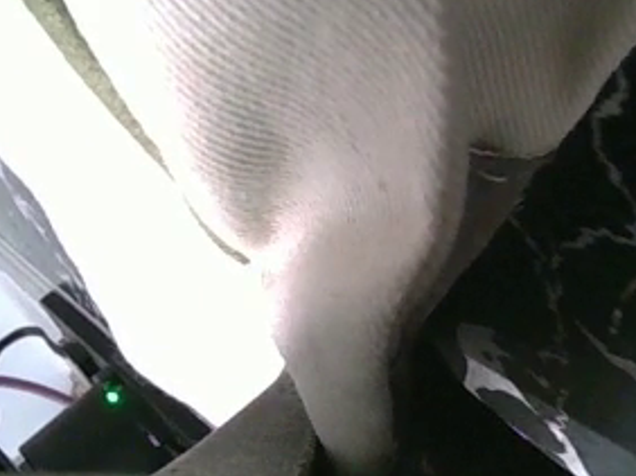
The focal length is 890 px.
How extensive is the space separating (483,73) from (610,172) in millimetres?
20

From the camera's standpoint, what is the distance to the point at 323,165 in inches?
3.36

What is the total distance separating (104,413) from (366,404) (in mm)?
380

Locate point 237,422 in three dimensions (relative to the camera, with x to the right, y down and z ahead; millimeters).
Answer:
(-8, 19, 95)

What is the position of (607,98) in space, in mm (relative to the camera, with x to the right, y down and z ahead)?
(27, -13, 79)

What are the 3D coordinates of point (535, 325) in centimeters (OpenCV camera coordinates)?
(3.0, 1.2, 11.9)

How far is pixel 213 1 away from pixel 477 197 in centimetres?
3.1

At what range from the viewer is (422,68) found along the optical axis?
7.3cm

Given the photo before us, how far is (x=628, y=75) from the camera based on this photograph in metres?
0.076

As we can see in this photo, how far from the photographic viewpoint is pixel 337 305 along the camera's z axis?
95 mm

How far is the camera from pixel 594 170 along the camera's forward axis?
3.45 inches

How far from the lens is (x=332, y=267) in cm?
9.3

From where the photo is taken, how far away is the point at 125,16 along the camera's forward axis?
3.21 inches

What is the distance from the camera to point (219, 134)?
0.086 m

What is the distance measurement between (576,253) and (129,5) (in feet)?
0.181

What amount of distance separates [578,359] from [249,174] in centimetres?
5.4

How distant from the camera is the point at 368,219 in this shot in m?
0.088
